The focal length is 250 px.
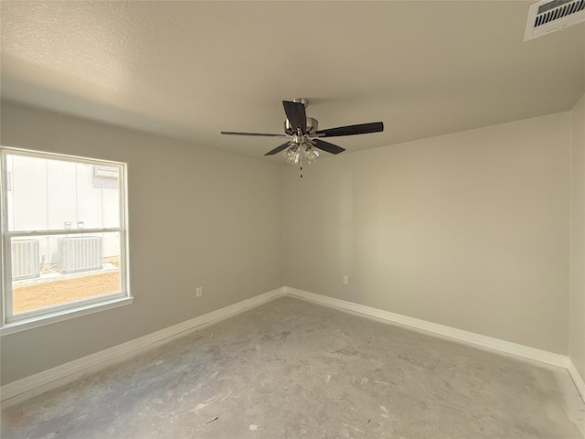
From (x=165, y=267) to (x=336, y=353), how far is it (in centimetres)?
225

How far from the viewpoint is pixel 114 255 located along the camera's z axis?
2.73 metres

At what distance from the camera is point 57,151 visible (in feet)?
7.48

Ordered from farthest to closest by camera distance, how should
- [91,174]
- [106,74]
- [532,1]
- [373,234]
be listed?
[373,234], [91,174], [106,74], [532,1]

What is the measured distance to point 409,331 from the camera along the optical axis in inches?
123

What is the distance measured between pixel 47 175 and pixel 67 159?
215mm

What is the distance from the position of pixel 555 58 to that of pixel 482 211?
1623 millimetres

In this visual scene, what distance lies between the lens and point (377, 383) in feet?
7.09

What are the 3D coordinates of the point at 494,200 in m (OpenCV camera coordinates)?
(2.22, -0.21, 2.71)

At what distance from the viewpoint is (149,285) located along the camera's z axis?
2.90 meters

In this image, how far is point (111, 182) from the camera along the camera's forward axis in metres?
2.70

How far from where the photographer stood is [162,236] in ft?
9.91

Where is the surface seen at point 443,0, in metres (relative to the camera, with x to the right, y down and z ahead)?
(0.68, -0.98, 1.10)

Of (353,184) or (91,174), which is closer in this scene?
(91,174)

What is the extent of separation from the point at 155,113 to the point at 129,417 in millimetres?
2491

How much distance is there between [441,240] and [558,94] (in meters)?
1.69

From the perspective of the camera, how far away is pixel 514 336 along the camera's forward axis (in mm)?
2623

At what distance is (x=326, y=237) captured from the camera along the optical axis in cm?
410

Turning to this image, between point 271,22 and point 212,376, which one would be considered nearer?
point 271,22

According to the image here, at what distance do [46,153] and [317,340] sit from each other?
10.9 ft

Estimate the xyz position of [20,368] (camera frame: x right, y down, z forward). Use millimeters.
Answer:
(-2298, 1255, 2080)

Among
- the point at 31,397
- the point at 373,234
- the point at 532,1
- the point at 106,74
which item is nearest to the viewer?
the point at 532,1

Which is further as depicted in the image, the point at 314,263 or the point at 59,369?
the point at 314,263
